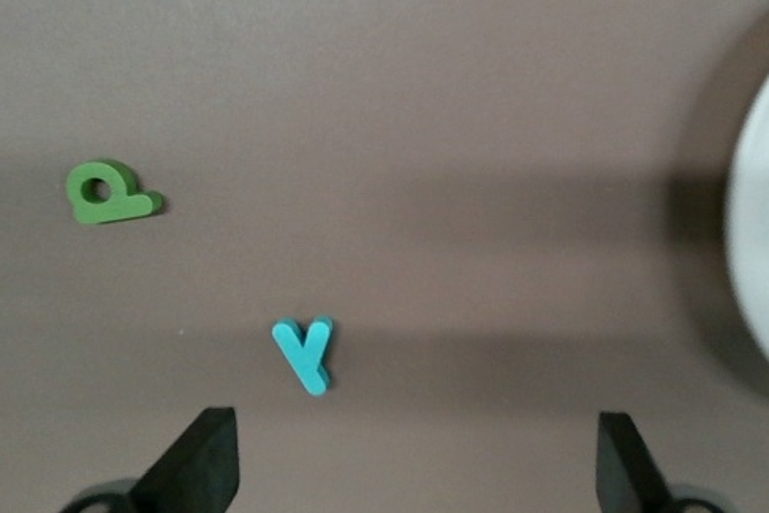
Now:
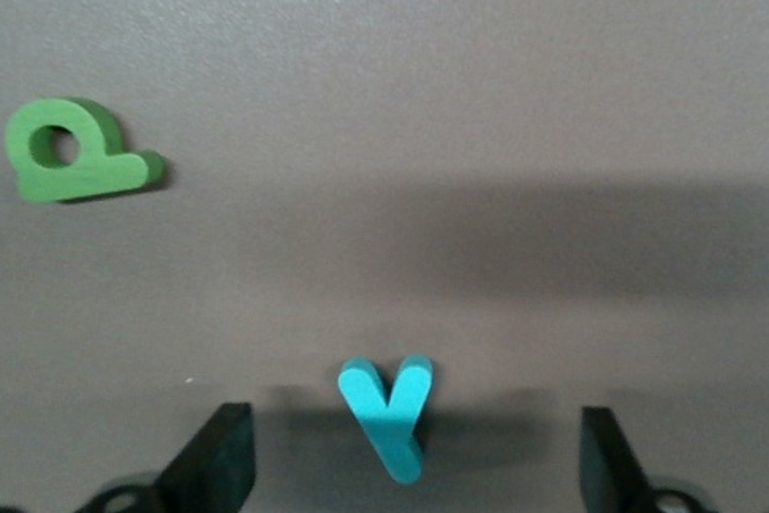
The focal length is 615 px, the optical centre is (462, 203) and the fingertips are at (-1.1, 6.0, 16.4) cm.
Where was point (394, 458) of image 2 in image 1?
[308, 379]
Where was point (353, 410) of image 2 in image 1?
[281, 349]
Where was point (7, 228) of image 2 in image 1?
[66, 237]
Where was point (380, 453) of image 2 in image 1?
[299, 375]
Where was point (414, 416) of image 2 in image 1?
[320, 354]
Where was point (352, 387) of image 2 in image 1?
[280, 335]
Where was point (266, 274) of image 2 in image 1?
[227, 265]
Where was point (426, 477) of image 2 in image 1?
[330, 389]
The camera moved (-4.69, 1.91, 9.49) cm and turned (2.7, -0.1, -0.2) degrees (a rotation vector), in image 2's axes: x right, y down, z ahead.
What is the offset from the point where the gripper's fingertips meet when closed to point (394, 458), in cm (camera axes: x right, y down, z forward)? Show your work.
In image 1: (308, 379)
Lens distortion: small
With the camera's turn undone = (308, 379) rotated by (-2.7, 0.1, 0.2) degrees = (306, 410)
Parallax in x = 306 − 394 = -88 px
Pixels from centre = 306 − 462 = -156 px
Depth = (focal length × move right − pixels from centre × move ahead) ÷ parallax = (615 × (-4.69) − (-156) × 9.49) ÷ (-88) = (-2884.35 − (-1480.44)) ÷ (-88) = -1403.91 ÷ (-88) = 16.0 cm
Right of the camera = (x − centre x) × depth ÷ focal length = (394 − 462) × 16.0 ÷ 615 = -1.8 cm
Down from the camera = (y − centre y) × depth ÷ focal length = (458 − 203) × 16.0 ÷ 615 = 6.6 cm
Offset = (right, down, depth) − fingertips = (-1.8, 6.6, 16.0) − (-1.1, 6.0, 16.4) = (-0.7, 0.6, -0.4) cm
Would closing now pinch that exact spot? yes
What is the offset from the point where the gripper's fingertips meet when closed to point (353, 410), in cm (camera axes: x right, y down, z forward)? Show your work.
In image 1: (281, 349)
Lens distortion: small
With the camera's turn undone = (281, 349) rotated by (-2.7, 0.1, 0.2) degrees = (279, 379)
Parallax in x = 279 − 353 = -74 px
Pixels from centre = 279 − 462 = -183 px
Depth = (focal length × move right − pixels from centre × move ahead) ÷ parallax = (615 × (-4.69) − (-183) × 9.49) ÷ (-74) = (-2884.35 − (-1736.67)) ÷ (-74) = -1147.68 ÷ (-74) = 15.5 cm
Right of the camera = (x − centre x) × depth ÷ focal length = (353 − 462) × 15.5 ÷ 615 = -2.7 cm
Down from the camera = (y − centre y) × depth ÷ focal length = (410 − 203) × 15.5 ÷ 615 = 5.2 cm
Offset = (right, down, depth) − fingertips = (-2.7, 5.2, 15.5) − (-1.1, 6.0, 16.4) = (-1.6, -0.8, -0.9) cm
Would closing now pinch that exact spot? yes
